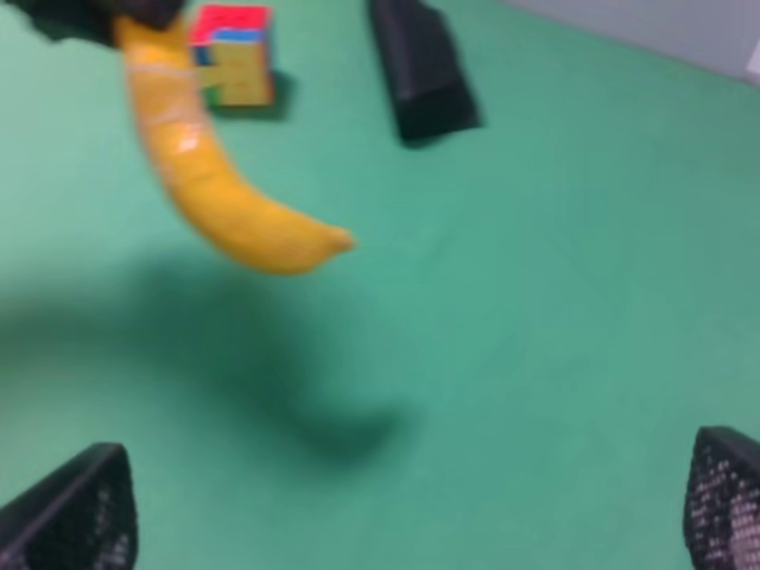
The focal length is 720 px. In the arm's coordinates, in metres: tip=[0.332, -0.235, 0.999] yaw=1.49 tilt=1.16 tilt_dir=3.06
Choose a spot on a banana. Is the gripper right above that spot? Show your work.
Banana: pixel (203, 178)
Spot straight below the gripper: below the picture
Error right in the picture ≈ -0.077 m
Error up in the picture ≈ 0.201 m
Picture right, in the arm's axes = (cos(yaw), sin(yaw)) = (cos(1.49), sin(1.49)) = (0.081, 0.997)
Picture up, in the arm's axes = (-sin(yaw), cos(yaw)) = (-0.997, 0.081)
Move = error right × picture right + error up × picture up = -0.077 × (0.081, 0.997) + 0.201 × (-0.997, 0.081) = (-0.207, -0.060) m
Goal = tip + move = (0.332, -0.235) + (-0.207, -0.060) = (0.125, -0.295) m
Distance to move = √((-0.207)² + (-0.060)²) = 0.216 m
Lined up (within 0.02 m)? 0.216 ≥ 0.02, so no
